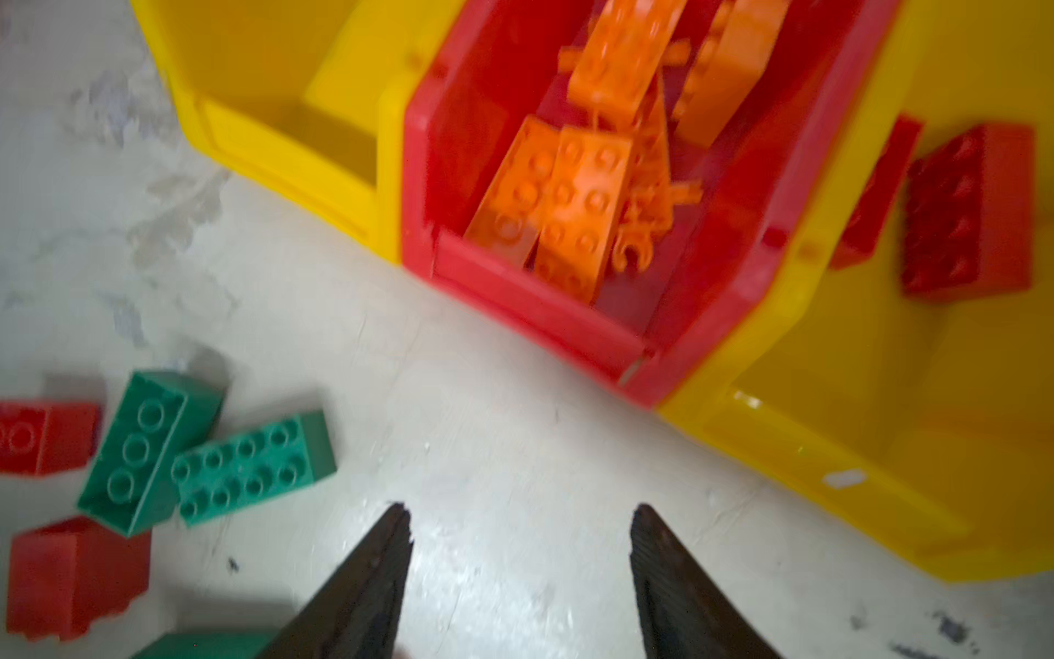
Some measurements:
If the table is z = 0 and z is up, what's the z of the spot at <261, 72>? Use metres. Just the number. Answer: 0.027
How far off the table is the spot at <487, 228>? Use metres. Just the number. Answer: 0.017
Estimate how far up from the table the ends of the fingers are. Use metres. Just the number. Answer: 0.087
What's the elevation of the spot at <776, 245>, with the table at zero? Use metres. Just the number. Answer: 0.080
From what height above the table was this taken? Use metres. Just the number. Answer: 0.186
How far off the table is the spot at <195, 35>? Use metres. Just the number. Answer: 0.056
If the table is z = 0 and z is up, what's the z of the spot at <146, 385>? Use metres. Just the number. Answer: 0.020
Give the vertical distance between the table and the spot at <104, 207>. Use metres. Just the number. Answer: 0.000
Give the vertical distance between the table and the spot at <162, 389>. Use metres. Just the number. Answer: 0.016
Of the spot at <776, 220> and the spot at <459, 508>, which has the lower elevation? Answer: spot at <459, 508>
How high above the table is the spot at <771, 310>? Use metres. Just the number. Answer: 0.078
